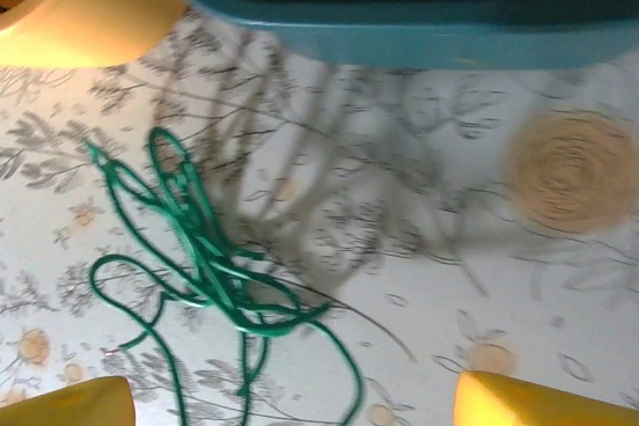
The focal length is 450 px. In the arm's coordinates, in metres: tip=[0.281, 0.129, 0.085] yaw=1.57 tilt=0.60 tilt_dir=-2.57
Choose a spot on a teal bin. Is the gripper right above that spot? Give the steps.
Teal bin: at (401, 28)
Going straight down, the gripper lands at: (362, 333)
Error right in the image: about 0.023 m
Error up in the image: about 0.076 m
Image right, in the arm's axes = (cos(yaw), sin(yaw)) = (cos(1.57), sin(1.57)) = (0.001, 1.000)
Image up, in the arm's axes = (-sin(yaw), cos(yaw)) = (-1.000, 0.001)
Move = error right * image right + error up * image up = 0.023 * (0.001, 1.000) + 0.076 * (-1.000, 0.001) = (-0.076, 0.023) m
New position = tip + move = (0.281, 0.129) + (-0.076, 0.023) = (0.205, 0.152) m
Distance to move = sqrt((-0.076)^2 + 0.023^2) = 0.079 m
Lined up (within 0.02 m)? 0.079 >= 0.02, so no
